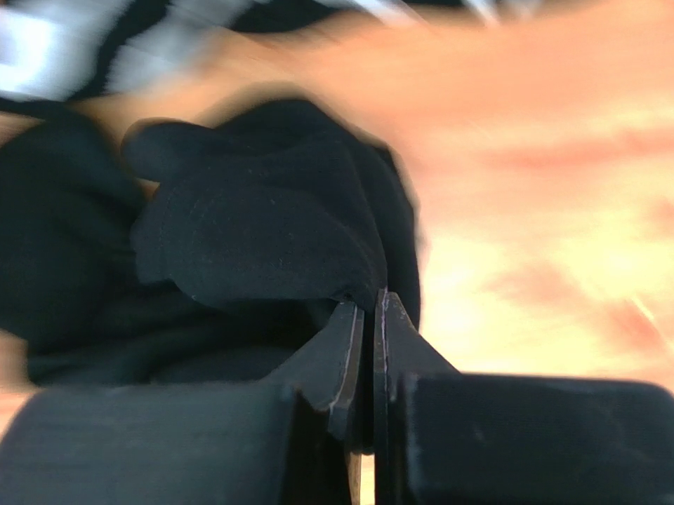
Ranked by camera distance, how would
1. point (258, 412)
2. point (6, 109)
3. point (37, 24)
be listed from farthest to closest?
point (6, 109)
point (37, 24)
point (258, 412)

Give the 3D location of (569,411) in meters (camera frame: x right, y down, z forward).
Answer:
(0.017, 0.011, 0.031)

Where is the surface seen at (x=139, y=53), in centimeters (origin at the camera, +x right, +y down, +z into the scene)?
(-13.4, -13.6, 31.6)

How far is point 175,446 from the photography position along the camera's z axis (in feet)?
0.10

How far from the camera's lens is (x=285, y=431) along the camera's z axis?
0.04 meters

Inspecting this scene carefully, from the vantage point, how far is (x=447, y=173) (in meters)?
0.34

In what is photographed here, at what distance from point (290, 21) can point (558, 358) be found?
323mm

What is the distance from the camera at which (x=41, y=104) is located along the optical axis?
1.111 ft

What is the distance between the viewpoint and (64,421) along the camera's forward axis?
0.111ft

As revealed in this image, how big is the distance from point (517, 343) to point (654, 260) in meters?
0.12

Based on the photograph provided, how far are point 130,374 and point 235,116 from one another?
0.20m

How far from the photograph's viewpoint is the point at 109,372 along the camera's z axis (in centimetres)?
33.9

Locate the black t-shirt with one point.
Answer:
(241, 226)

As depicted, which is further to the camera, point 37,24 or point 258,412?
point 37,24

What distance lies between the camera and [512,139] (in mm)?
330

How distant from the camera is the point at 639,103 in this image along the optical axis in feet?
1.06

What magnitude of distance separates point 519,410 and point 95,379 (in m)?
0.37
